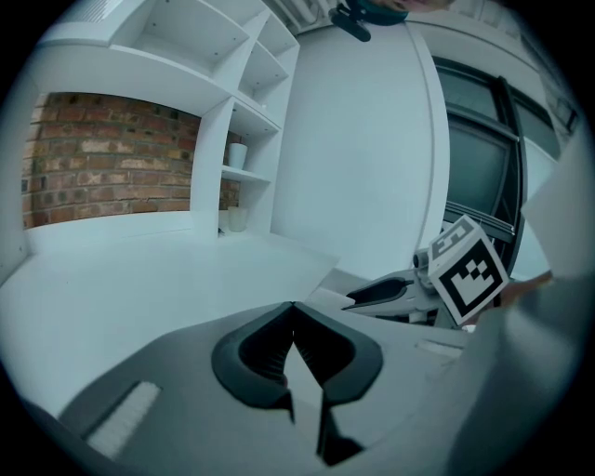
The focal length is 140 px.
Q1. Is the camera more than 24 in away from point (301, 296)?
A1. No

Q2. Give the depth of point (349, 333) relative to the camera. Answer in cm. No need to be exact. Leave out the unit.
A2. 6

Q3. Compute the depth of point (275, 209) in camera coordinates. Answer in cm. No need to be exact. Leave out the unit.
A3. 105

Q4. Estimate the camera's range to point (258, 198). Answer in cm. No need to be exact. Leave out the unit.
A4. 67

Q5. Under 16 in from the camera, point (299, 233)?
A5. No

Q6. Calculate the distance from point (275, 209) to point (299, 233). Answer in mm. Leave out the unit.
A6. 271

